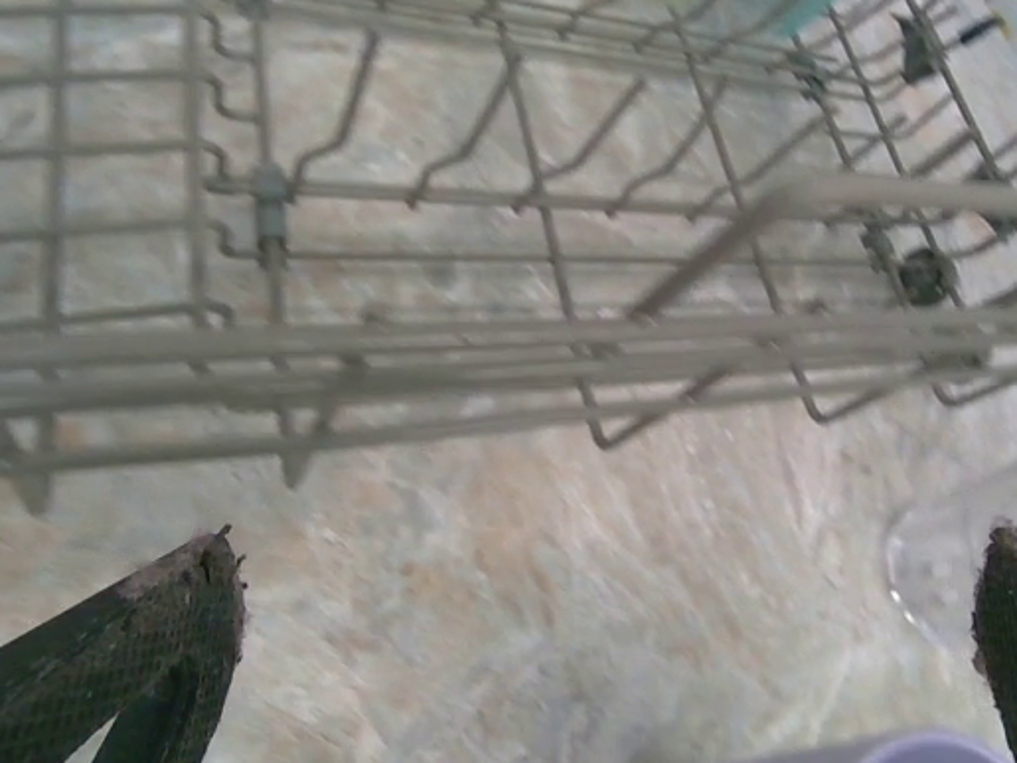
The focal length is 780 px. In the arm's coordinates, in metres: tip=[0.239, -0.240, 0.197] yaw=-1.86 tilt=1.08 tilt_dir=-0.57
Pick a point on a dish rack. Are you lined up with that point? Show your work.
Dish rack: pixel (569, 206)
Spot straight below the gripper: (332, 688)
Error right in the image ≈ 0.075 m
Error up in the image ≈ 0.211 m
Image right, in the arm's axes = (cos(yaw), sin(yaw)) = (cos(-1.86), sin(-1.86)) = (-0.285, -0.958)
Image up, in the arm's axes = (-sin(yaw), cos(yaw)) = (0.958, -0.285)
Move = error right * image right + error up * image up = 0.075 * (-0.285, -0.958) + 0.211 * (0.958, -0.285) = (0.181, -0.132) m
Goal = tip + move = (0.239, -0.240) + (0.181, -0.132) = (0.420, -0.372) m
Distance to move = sqrt(0.181^2 + (-0.132)^2) = 0.224 m
Lined up (within 0.02 m)? 0.224 >= 0.02, so no
